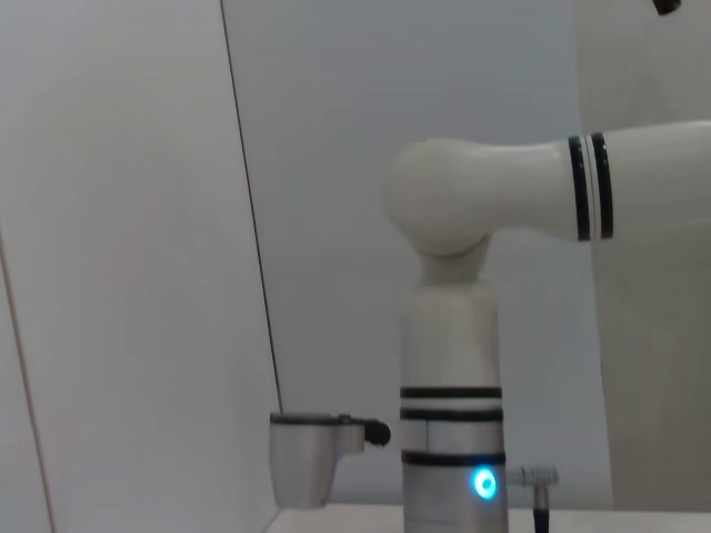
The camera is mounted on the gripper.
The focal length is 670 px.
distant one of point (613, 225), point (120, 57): point (120, 57)
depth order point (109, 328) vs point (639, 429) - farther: point (639, 429)
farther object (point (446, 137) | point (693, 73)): point (693, 73)
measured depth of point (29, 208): 49.6cm
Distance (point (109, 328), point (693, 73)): 147.7cm
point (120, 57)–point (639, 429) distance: 152.1cm
